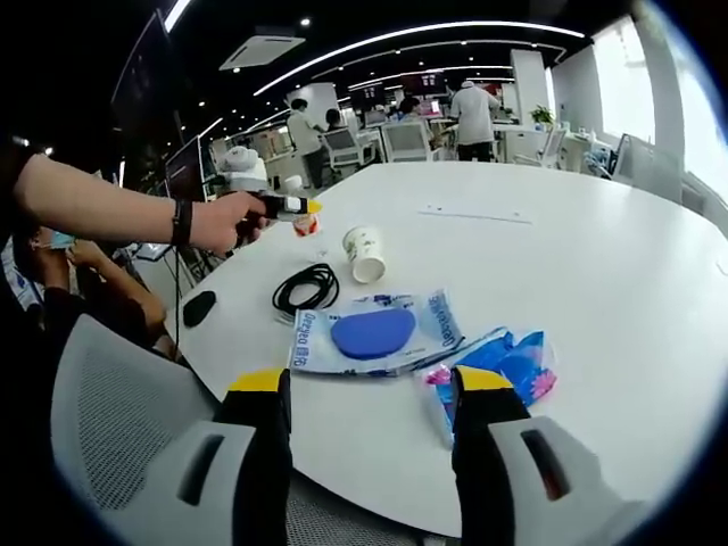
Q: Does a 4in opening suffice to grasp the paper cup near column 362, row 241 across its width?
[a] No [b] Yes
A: [b] Yes
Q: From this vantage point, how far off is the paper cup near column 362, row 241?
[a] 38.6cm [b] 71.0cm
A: [a] 38.6cm
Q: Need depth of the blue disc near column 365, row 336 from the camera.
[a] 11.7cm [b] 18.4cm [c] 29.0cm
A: [c] 29.0cm
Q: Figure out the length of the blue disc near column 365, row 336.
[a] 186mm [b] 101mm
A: [b] 101mm
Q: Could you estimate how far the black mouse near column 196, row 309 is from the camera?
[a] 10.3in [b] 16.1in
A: [b] 16.1in
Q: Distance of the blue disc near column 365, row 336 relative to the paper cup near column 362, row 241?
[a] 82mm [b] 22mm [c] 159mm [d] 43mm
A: [c] 159mm
